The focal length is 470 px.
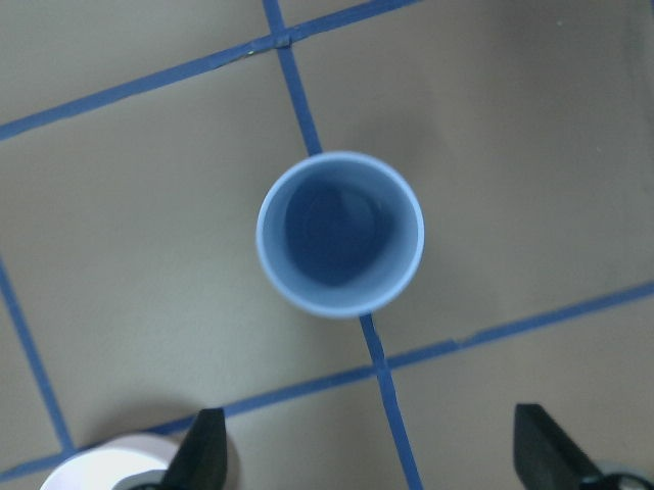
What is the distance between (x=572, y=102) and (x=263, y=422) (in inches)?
14.56

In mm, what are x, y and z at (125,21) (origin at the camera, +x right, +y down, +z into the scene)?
(-165, -182, 382)

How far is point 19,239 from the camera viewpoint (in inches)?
16.00

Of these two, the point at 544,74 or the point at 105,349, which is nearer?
the point at 544,74

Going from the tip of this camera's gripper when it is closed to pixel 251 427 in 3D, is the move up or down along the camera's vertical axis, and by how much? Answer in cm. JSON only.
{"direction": "down", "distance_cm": 10.1}

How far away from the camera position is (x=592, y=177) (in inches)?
15.07

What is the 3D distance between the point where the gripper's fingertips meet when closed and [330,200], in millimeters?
234

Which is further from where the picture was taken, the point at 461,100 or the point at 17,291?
the point at 17,291

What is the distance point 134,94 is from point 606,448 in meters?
0.499

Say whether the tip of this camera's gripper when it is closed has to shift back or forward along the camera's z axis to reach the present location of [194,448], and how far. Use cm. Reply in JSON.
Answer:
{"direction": "back", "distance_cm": 4.0}

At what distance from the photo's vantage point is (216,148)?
1.286 feet

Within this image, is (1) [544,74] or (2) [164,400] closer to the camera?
(1) [544,74]

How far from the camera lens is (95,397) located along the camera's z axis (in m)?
0.420

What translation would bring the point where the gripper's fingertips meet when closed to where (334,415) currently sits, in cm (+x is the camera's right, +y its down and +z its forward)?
(-0.8, 9.1, 25.5)

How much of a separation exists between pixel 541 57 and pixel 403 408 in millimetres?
310

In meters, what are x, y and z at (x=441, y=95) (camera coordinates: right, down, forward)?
(0.089, -0.121, 0.378)

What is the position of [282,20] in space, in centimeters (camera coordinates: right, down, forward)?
(-3.7, -17.9, 37.5)

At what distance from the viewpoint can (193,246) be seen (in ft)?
1.318

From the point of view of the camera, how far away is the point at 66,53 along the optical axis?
38.6 cm

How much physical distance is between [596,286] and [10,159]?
1.646ft

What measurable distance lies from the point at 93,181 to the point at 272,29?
0.195 metres

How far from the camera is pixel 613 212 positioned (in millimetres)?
386

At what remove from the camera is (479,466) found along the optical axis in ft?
1.368

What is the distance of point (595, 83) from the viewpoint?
374mm

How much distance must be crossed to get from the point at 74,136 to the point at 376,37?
261mm
